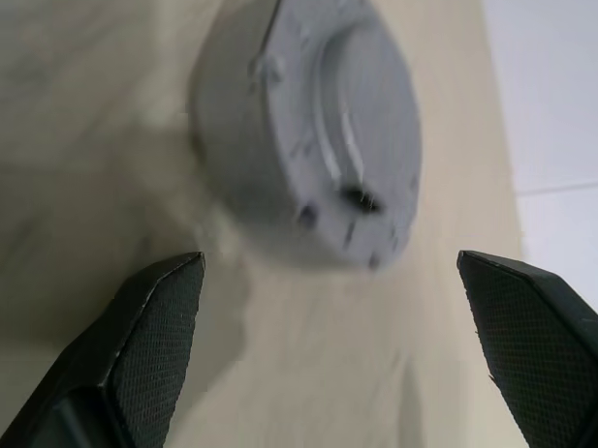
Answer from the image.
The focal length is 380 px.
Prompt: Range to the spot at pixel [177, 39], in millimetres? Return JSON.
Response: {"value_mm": 98}

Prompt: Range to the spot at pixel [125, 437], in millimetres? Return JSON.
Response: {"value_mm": 62}

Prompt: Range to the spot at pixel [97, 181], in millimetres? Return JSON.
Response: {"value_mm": 81}

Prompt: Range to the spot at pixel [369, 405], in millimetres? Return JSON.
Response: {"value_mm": 166}

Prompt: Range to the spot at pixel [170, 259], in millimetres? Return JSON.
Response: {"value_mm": 81}

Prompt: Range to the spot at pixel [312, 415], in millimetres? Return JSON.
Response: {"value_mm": 133}

